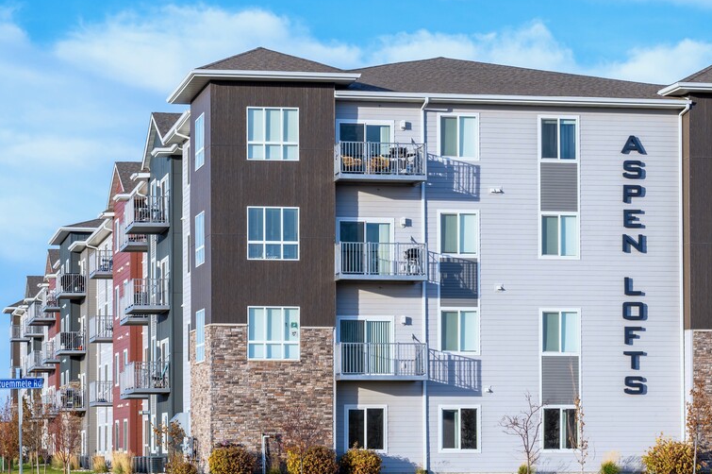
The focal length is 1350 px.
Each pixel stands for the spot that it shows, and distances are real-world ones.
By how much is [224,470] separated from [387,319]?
7.68 metres

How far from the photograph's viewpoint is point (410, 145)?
46.4m

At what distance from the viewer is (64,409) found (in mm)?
65160

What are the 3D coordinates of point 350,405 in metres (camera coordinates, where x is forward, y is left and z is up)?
(45.72, 0.19, -5.70)

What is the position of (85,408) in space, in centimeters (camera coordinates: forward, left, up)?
(7735, 1557, -984)

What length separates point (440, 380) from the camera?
46461 millimetres

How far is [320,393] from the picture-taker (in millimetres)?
44807

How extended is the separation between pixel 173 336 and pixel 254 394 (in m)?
8.55

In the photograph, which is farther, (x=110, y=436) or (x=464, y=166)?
(x=110, y=436)

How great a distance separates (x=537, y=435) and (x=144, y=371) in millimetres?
17010

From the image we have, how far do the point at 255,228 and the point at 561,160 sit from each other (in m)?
11.2

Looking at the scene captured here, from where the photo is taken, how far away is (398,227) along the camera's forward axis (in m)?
46.5

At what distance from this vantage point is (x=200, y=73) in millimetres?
44459

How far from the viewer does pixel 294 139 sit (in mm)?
45407

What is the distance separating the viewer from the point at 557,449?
47077mm

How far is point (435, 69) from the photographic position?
50.9 m

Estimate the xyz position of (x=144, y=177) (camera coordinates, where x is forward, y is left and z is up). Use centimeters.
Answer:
(5863, 916, 256)

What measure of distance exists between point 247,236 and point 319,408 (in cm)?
617

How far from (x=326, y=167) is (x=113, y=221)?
2713cm

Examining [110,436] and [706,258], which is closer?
[706,258]
